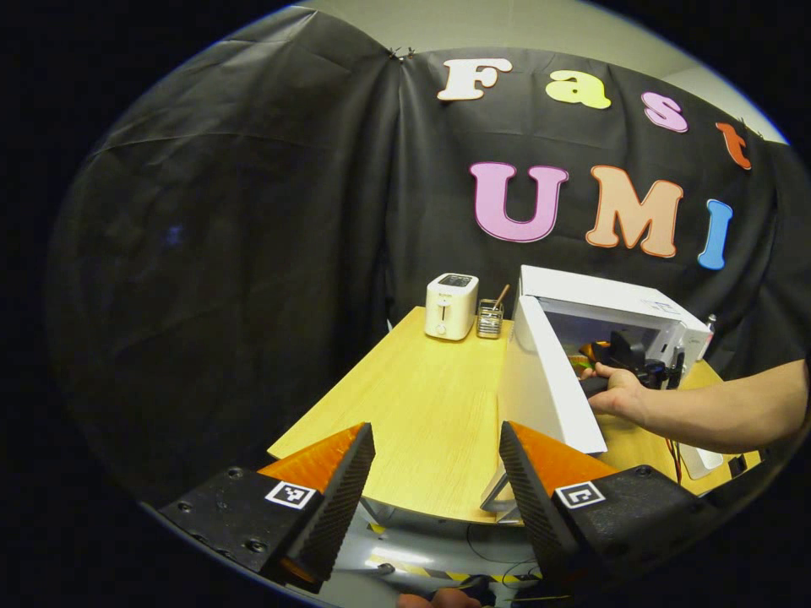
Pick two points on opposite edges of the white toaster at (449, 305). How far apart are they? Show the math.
Physical size ~ 12.9 cm
Edge pixels: (426, 304), (475, 308)
Apparent size = sqrt((475 - 426)**2 + (308 - 304)**2) = 49 px
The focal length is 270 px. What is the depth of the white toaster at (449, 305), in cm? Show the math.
Distance from the camera = focal length * physical size / apparent size = 270 * 12.9 / 49 = 71.1 cm
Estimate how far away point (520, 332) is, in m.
0.380
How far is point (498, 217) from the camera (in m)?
0.808
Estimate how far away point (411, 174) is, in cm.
82.1
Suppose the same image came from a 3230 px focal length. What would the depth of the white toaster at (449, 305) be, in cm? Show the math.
Distance from the camera = focal length * physical size / apparent size = 3230 * 12.9 / 49 = 850.3 cm
